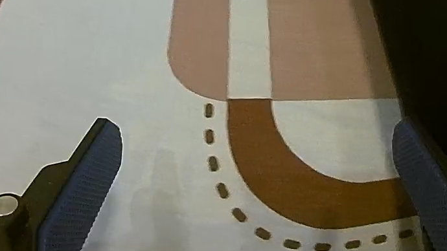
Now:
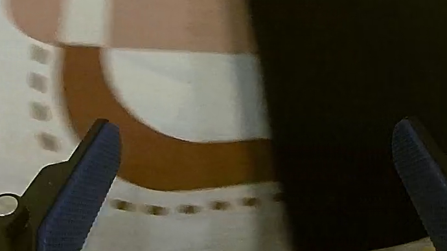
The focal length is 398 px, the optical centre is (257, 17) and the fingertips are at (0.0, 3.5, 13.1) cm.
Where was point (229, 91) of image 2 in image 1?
[382, 133]
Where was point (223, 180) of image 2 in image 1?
[382, 215]
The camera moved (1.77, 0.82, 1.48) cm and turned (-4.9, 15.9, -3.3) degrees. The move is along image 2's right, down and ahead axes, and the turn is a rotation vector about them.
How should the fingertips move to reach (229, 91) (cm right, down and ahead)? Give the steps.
Same point in image 1: (382, 133)
Lens distortion: too large to triangulate
Depth ≈ 16.1 cm
Right of the camera = (x - centre x) × depth / focal length = (229 - 257) × 16.1 / 398 = -1.1 cm
Down from the camera = (y - centre y) × depth / focal length = (91 - 17) × 16.1 / 398 = 3.0 cm
Offset = (right, down, depth) - fingertips = (-1.1, 3.0, 16.1) - (0.0, 3.5, 13.1) = (-1.1, -0.5, 3.0) cm
If I closed now, would that point be between the fingertips? no
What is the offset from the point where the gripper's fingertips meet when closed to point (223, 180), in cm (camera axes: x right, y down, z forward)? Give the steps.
Same point in image 1: (382, 215)
Lens distortion: too large to triangulate
Depth ≈ 14.1 cm
Right of the camera ≈ -1.3 cm
Down from the camera ≈ 6.2 cm
Offset = (right, down, depth) - fingertips = (-1.3, 6.2, 14.1) - (0.0, 3.5, 13.1) = (-1.3, 2.7, 1.0) cm
If I closed now, would that point be between the fingertips? no
